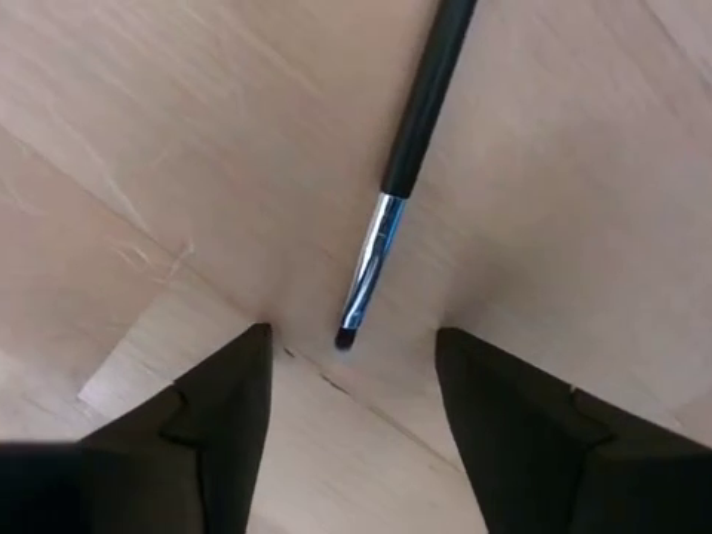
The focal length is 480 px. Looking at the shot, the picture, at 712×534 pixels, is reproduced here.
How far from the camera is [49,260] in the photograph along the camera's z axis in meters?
0.099

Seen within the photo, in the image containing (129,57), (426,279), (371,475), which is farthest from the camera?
(371,475)

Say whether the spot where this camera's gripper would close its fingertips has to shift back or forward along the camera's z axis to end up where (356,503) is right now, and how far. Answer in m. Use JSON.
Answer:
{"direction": "forward", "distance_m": 0.019}

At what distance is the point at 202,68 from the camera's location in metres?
0.086

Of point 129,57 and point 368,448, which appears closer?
point 129,57

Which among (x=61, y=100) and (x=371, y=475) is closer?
(x=61, y=100)

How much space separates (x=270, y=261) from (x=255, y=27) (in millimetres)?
45

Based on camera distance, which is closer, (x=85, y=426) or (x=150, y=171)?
(x=150, y=171)

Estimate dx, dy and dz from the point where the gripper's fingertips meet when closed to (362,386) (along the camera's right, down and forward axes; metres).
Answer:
(0.000, 0.011, 0.005)

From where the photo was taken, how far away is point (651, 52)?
9.0cm

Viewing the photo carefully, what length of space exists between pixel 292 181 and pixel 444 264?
36mm

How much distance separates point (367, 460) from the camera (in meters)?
0.123

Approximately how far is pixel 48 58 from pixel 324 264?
0.066 m

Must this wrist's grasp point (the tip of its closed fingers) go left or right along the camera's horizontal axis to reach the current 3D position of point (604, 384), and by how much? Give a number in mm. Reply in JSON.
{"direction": "right", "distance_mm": 57}

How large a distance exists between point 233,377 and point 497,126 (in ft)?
0.218

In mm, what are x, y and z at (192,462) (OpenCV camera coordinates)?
(-20, 24, 57)

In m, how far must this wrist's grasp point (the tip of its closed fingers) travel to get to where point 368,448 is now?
0.031

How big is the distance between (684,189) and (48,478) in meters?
0.114

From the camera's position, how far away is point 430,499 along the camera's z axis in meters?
0.129

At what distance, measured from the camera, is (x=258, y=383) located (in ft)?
0.297

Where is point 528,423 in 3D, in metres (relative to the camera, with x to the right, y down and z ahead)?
(0.026, 0.023, 0.074)

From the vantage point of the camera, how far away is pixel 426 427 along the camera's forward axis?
120 millimetres

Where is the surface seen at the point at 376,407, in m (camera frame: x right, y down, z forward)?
(0.005, 0.034, 0.117)

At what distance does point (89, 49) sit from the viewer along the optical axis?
0.275 ft

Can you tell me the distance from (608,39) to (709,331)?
2.72 inches

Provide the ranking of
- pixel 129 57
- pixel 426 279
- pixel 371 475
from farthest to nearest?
pixel 371 475
pixel 426 279
pixel 129 57

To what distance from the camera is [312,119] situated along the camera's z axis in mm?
91
